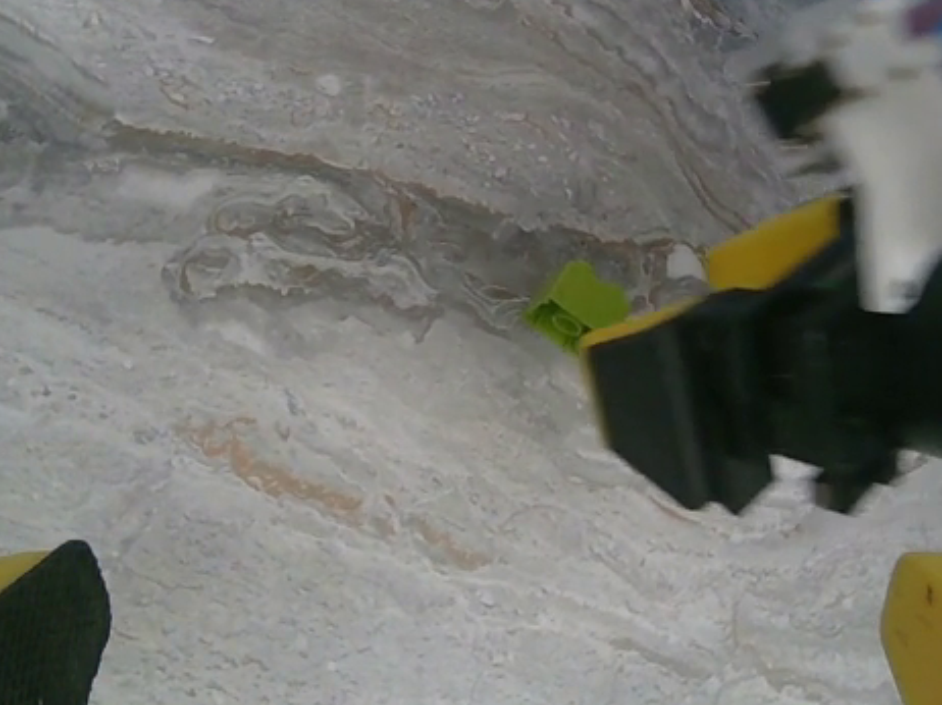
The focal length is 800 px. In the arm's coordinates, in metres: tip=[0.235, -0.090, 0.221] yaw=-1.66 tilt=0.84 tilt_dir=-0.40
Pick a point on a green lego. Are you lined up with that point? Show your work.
Green lego: at (580, 304)
Spot straight below the gripper: (295, 587)
Gap right in the picture ≈ 0.100 m
Gap up in the picture ≈ 0.105 m
Picture right, in the arm's axes = (cos(yaw), sin(yaw)) = (cos(-1.66), sin(-1.66)) = (-0.089, -0.996)
Picture up, in the arm's axes = (-sin(yaw), cos(yaw)) = (0.996, -0.089)
Move = gap right × picture right + gap up × picture up = 0.100 × (-0.089, -0.996) + 0.105 × (0.996, -0.089) = (0.096, -0.109) m
Goal = tip + move = (0.235, -0.090) + (0.096, -0.109) = (0.331, -0.199) m
Distance to move = √(0.096² + (-0.109)²) = 0.145 m
Lined up (within 0.02 m)? 0.145 ≥ 0.02, so no
